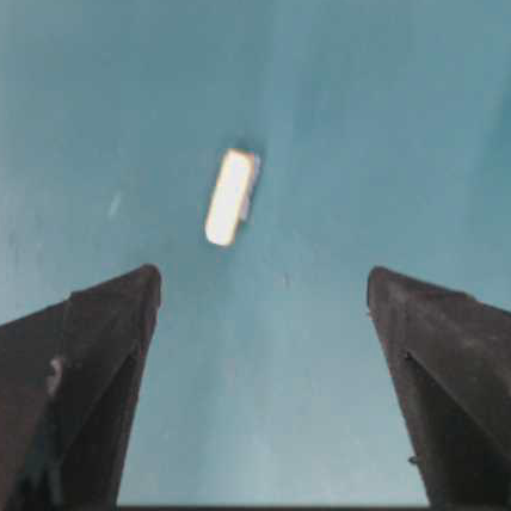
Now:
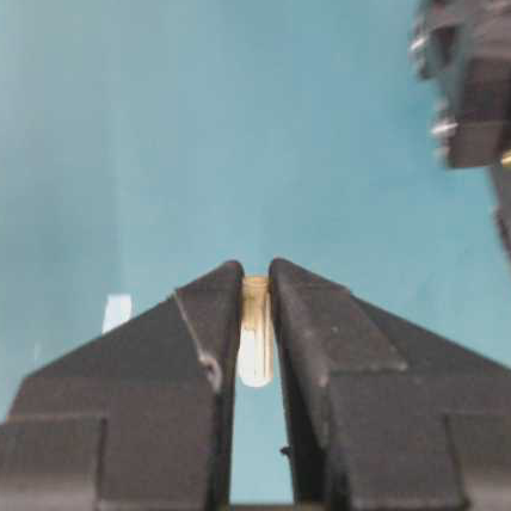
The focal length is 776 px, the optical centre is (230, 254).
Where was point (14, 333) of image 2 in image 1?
[88, 172]
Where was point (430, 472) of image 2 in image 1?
on the gripper
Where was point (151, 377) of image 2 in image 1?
on the gripper
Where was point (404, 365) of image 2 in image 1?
on the gripper
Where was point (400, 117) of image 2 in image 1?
out of view
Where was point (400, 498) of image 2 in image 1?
on the gripper
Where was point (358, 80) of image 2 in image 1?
out of view
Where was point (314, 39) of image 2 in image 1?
out of view
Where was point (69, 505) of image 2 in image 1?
on the gripper
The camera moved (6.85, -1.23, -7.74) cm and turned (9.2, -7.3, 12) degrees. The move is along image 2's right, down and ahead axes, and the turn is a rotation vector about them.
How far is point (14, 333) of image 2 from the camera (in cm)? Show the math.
Match in image 1: (88, 172)
Lens distortion: small
Corrected for the turn = (88, 172) rotated by (-9.2, 7.3, -12) degrees = (187, 317)
Parallax in x = 187 − 14 = 173 px
Pixels from centre = 187 − 230 = -43 px
Depth = (focal length × move right − pixels from centre × move ahead) ÷ parallax = (776 × 6.85 − (-43) × (-7.74)) ÷ 173 = (5315.6 − 332.82) ÷ 173 = 4982.78 ÷ 173 = 28.8 cm
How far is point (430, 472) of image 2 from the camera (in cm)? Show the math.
Match in image 1: it moves with the camera, so can't triangulate
Estimated depth ≈ 7.7 cm
